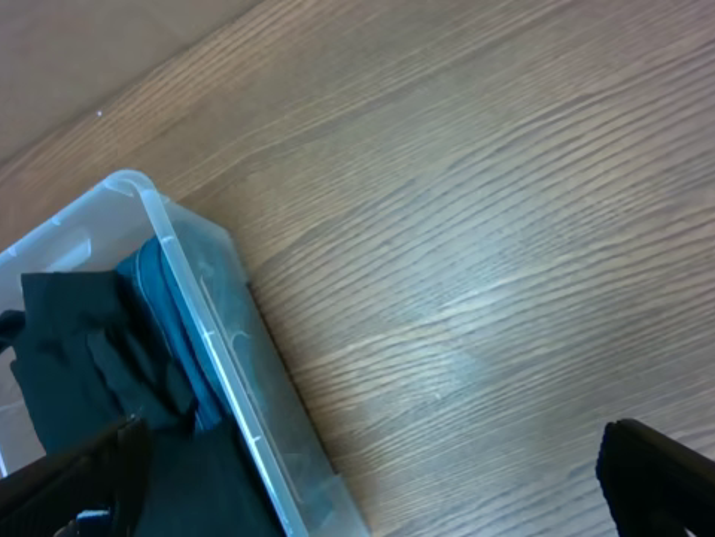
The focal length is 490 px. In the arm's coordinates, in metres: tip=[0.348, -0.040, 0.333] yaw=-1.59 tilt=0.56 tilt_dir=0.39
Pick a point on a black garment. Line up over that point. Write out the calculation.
Black garment: at (97, 375)
Going straight down, the gripper lands at: (470, 339)
Offset right in the image ≈ -0.297 m
Offset up in the image ≈ -0.031 m
Image right, in the arm's axes = (cos(yaw), sin(yaw)) = (cos(-1.59), sin(-1.59)) = (-0.019, -1.000)
Image up, in the arm's axes = (-sin(yaw), cos(yaw)) = (1.000, -0.019)
Move = offset right * image right + offset up * image up = -0.297 * (-0.019, -1.000) + (-0.031) * (1.000, -0.019) = (-0.025, 0.298) m
New position = tip + move = (0.348, -0.040) + (-0.025, 0.298) = (0.323, 0.258) m
Distance to move = sqrt((-0.025)^2 + 0.298^2) = 0.299 m
Already lined up (within 0.02 m)? 0.299 >= 0.02, so no
